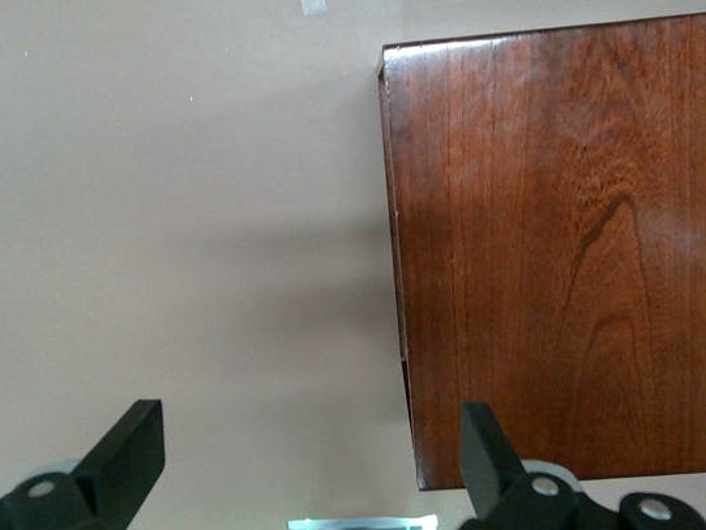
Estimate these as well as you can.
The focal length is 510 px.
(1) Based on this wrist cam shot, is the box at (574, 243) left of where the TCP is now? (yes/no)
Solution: no
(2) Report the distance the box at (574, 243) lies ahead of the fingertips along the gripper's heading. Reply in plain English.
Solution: Looking down the gripper's axis, the fingertips are behind the box at (574, 243) by 19.4 centimeters.
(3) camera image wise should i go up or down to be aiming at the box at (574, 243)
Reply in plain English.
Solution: For the jaws to point directly at the box at (574, 243), the camera frame direction is up.
